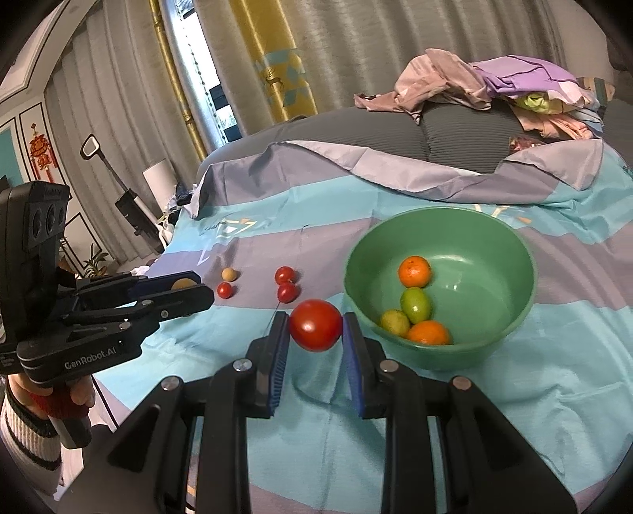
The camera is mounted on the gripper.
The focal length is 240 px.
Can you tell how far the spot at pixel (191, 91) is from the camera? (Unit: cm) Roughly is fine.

Roughly 86 centimetres from the viewpoint.

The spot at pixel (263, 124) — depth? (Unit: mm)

About 1025 millimetres.

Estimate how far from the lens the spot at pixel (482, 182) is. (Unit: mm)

It's about 383 millimetres away.

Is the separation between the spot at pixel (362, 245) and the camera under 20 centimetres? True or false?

False

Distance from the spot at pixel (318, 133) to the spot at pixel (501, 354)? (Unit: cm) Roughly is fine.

62 centimetres or so.

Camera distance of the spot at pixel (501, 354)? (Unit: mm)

It's 181 millimetres away.

